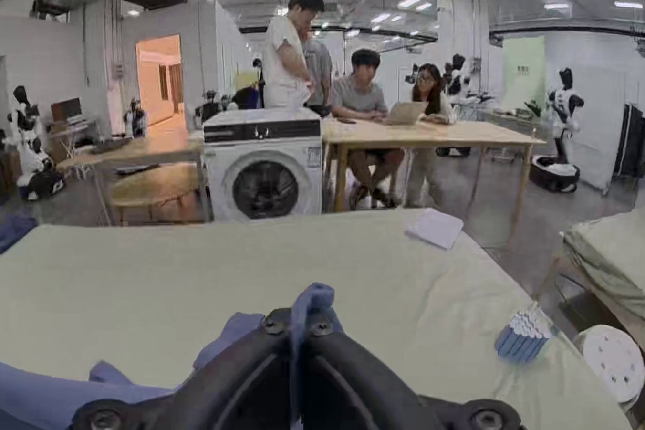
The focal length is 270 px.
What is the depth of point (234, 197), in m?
1.388
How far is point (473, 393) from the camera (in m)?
0.308
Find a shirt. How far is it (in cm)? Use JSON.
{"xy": [345, 95], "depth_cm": 199.8}
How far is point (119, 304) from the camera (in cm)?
52.5
